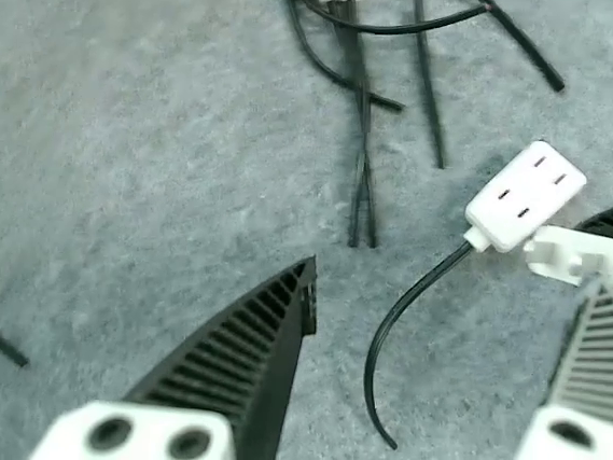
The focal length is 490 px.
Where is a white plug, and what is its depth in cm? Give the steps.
Location: (540, 180)
Edge pixels: (472, 245), (563, 158)
Size in pixels = sqrt((563 - 472)^2 + (245 - 158)^2) = 126 px
Actual size: about 5.6 cm
Depth = focal length * actual size / size in pixels = 490 * 5.6 / 126 = 21.8 cm
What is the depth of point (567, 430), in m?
0.077
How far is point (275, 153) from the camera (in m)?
0.257
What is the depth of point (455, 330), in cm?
23.5
